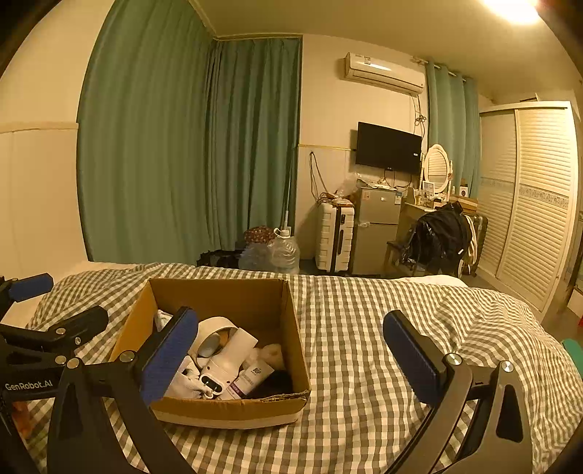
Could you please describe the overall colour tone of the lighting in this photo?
The lighting has a warm, yellowish tone.
Give me the direct distance from the point at [251, 379] to the spot at pixel [396, 268]. In feet, please. Use a full sentence.
As the crow flies, the point at [251, 379] to the spot at pixel [396, 268] is 6.5 ft.
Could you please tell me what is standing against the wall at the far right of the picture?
It is a white wardrobe with slatted doors.
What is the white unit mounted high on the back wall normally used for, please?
Cooling the room's air
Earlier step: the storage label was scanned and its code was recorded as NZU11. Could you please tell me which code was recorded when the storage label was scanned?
The recorded code was NZU11.
